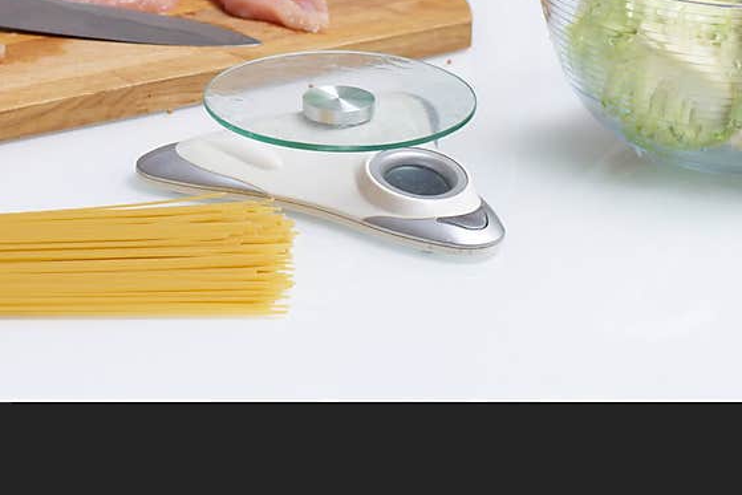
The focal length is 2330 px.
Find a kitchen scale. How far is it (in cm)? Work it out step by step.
Position in the image: (341, 146)
Edge pixels: (145, 154), (493, 210)
Apparent span = √((493 − 145)² + (210 − 154)²) = 352 px
Actual span ≈ 17.7 cm
Distance from the camera = focal length × actual span ÷ apparent span = 2330 × 17.7 ÷ 352 = 117.2 cm
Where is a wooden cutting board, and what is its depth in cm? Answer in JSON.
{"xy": [60, 67], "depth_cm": 129.9}
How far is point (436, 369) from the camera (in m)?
1.060
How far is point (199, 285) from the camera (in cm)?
108.9
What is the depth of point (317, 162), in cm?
117.8
